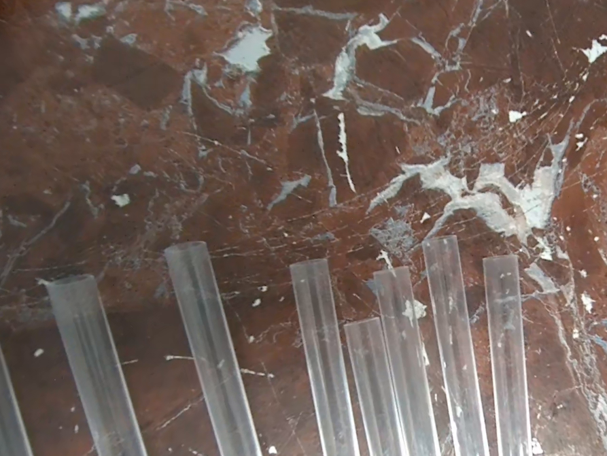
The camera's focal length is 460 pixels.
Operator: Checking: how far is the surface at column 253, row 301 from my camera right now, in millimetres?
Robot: About 201 mm
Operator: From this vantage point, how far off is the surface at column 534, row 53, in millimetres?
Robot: About 203 mm
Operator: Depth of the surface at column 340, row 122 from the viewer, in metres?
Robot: About 0.208 m
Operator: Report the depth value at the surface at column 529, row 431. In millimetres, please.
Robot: About 181 mm
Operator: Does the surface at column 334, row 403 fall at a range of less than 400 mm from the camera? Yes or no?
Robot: Yes
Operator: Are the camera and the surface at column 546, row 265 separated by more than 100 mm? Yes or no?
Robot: Yes
